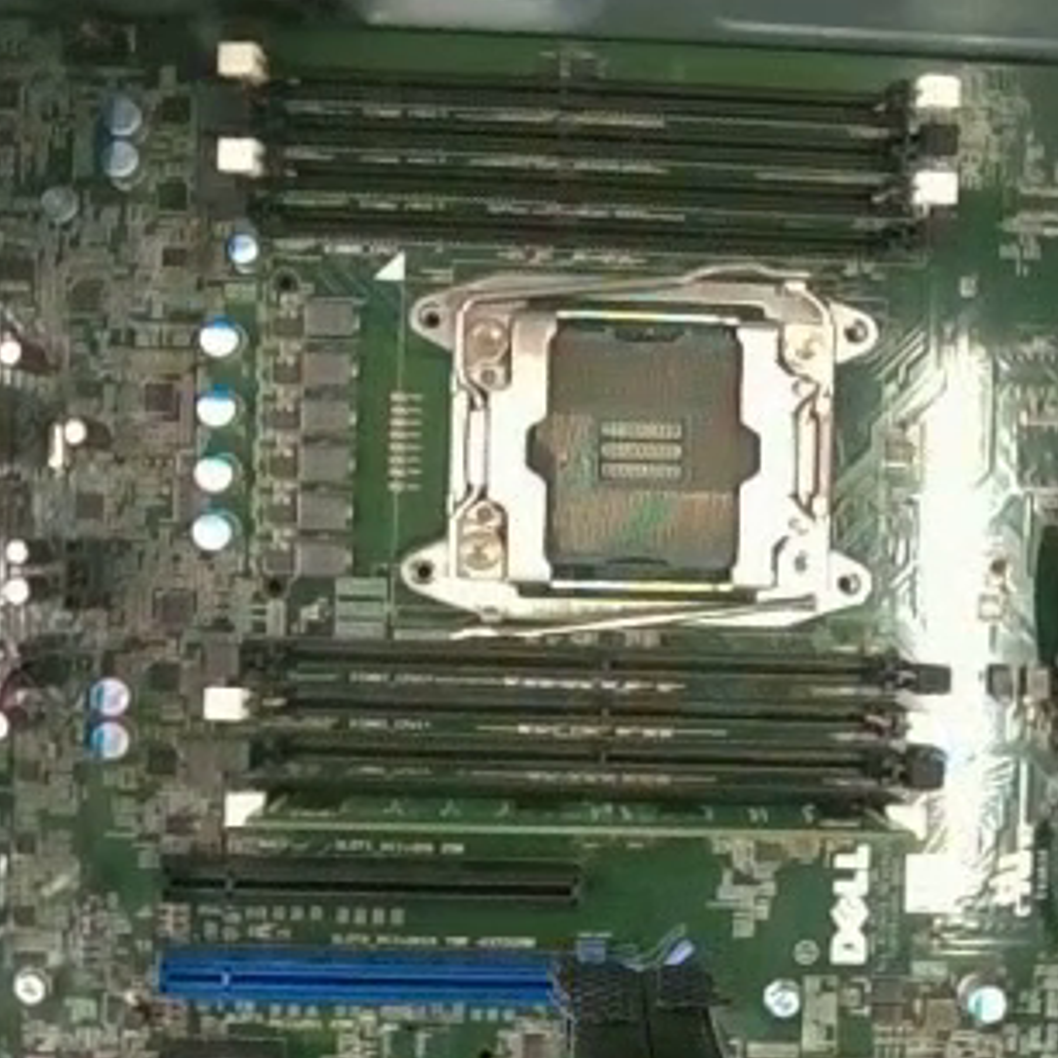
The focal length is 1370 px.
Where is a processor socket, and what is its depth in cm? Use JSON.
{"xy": [637, 423], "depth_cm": 30.5}
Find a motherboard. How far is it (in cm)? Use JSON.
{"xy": [516, 485], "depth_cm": 29.9}
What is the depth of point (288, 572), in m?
0.303
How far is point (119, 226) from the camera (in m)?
0.304
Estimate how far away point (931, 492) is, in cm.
31.0
